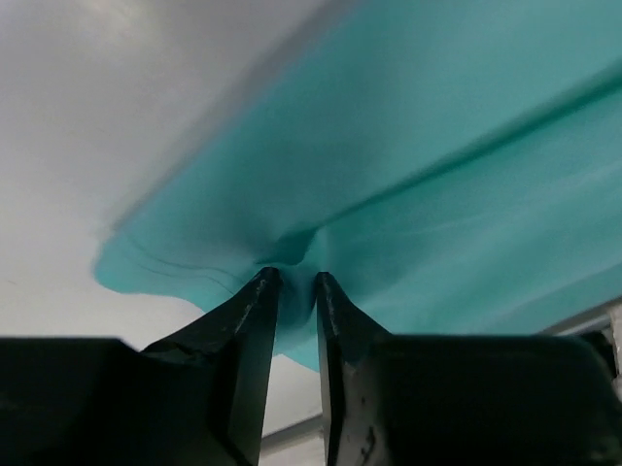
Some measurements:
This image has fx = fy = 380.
[request] Range to the spot at (381, 281)?
[reply] As far as I can tell, the spot at (381, 281) is 178 mm from the camera.
[request] From this vantage point, how far off is the spot at (173, 261)?
[reply] The camera depth at the spot at (173, 261) is 155 mm.
[request] At what distance from the camera does the spot at (240, 87) appear?
[reply] The spot at (240, 87) sits 112 mm from the camera.
[request] From the camera's point of view, which is nearer: the spot at (555, 287) or the spot at (70, 27)?
[reply] Comparing the spot at (555, 287) with the spot at (70, 27), the nearer to the camera is the spot at (70, 27).
